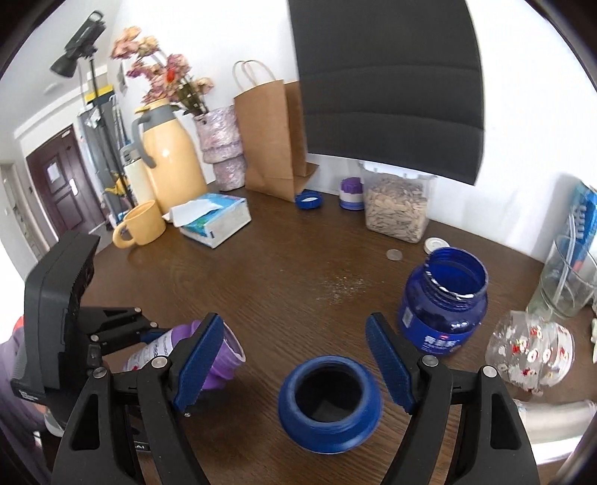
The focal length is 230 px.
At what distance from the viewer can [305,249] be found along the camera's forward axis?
346 millimetres

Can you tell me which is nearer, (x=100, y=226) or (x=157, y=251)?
(x=157, y=251)

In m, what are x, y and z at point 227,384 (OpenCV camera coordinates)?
(-0.067, 0.129, 0.194)

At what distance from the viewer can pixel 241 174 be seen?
602 mm

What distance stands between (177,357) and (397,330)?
0.685 feet

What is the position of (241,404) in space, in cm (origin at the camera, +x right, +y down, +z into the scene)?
(-5.1, 14.0, 17.7)

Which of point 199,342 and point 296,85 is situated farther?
point 296,85

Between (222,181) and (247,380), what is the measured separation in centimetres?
54.7

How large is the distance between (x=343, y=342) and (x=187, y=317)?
20.0 cm

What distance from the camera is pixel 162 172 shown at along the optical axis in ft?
1.418

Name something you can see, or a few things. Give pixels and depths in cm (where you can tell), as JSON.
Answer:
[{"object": "brown wooden table", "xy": [280, 269], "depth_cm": 32.0}, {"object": "open dark blue jar", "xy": [444, 302], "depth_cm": 14.7}, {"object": "patterned glass", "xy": [530, 354]}, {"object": "tissue box", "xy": [213, 220], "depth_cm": 37.0}, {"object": "blue bottle", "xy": [330, 403]}, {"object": "yellow mug", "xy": [140, 224], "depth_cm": 43.1}]

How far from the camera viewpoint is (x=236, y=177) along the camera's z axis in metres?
0.600

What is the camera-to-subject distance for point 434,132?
0.605 ft

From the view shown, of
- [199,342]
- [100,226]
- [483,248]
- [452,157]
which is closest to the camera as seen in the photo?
[199,342]

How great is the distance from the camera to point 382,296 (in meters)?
0.252

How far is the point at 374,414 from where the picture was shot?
9.1cm

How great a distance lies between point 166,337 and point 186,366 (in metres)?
0.106

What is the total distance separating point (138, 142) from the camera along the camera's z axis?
1.161ft
